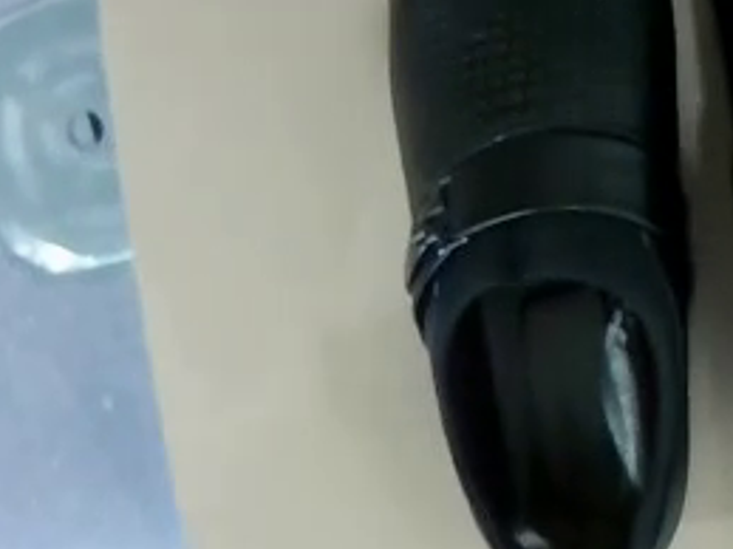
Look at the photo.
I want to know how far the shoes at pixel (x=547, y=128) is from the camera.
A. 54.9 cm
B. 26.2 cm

B

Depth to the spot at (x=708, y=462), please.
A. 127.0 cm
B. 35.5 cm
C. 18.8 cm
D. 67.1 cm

B

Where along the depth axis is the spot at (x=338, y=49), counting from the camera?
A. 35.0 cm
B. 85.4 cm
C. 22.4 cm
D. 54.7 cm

A

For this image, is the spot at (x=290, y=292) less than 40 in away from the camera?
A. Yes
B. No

A

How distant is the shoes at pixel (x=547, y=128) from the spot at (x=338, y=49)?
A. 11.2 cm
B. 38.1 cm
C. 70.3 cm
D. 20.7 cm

A

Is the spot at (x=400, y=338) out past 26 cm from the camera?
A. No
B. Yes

B

